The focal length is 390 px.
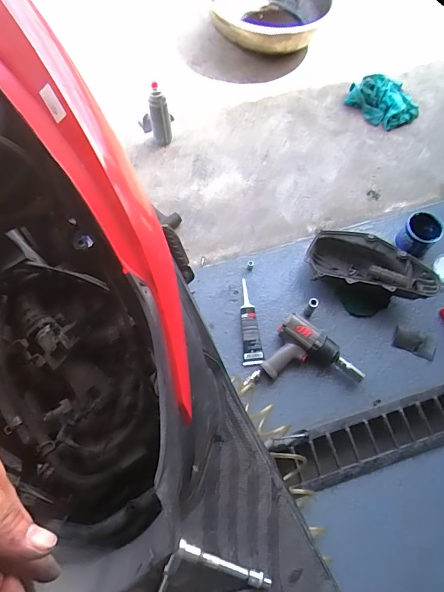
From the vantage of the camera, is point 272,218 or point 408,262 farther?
point 272,218

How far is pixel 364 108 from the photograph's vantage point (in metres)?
1.342

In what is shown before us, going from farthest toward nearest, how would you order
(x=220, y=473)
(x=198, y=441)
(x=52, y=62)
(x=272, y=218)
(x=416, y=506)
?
(x=272, y=218) > (x=416, y=506) > (x=220, y=473) > (x=198, y=441) > (x=52, y=62)

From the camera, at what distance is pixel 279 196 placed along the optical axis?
4.065ft

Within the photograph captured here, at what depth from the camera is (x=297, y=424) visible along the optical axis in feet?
3.189

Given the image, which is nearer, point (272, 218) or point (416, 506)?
point (416, 506)

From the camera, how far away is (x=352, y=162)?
1294 mm

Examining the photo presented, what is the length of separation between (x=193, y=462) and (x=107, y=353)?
0.219 m

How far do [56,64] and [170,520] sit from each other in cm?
46.2

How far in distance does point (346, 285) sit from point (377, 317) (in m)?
0.143

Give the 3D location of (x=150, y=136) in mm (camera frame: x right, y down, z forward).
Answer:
(-252, -560, 1357)

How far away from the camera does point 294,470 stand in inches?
36.63

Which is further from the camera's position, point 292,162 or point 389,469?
point 292,162

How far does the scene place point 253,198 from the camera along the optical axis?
4.139 feet

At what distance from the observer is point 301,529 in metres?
0.634

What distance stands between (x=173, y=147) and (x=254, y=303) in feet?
2.078

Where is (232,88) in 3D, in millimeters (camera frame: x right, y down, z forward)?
(40, -799, 1484)

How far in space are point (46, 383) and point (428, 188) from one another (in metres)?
1.285

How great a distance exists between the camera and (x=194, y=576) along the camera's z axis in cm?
59.8

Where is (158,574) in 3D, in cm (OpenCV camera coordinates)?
(-9.7, 42.3, 58.7)

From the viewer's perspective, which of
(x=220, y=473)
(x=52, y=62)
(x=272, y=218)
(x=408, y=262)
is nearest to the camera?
(x=52, y=62)

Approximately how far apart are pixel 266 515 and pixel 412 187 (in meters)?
1.118

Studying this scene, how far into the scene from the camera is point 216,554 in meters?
0.613
